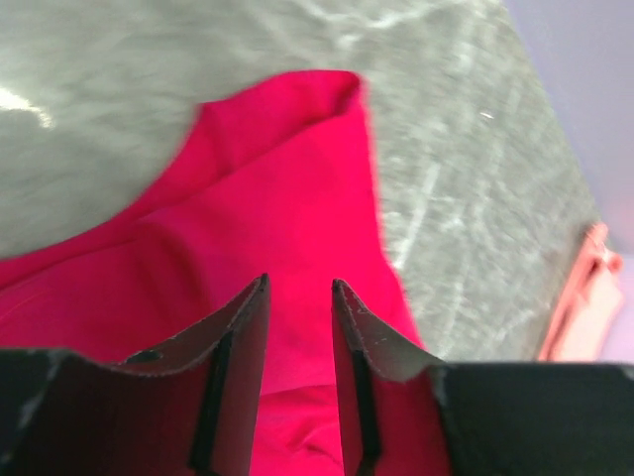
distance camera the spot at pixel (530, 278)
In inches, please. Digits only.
21.0

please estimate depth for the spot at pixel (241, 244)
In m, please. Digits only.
0.230

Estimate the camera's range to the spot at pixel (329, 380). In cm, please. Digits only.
28.1

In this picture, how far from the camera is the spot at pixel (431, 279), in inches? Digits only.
15.0

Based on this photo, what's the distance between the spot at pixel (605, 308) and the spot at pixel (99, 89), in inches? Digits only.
32.4

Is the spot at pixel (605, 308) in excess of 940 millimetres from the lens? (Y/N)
N

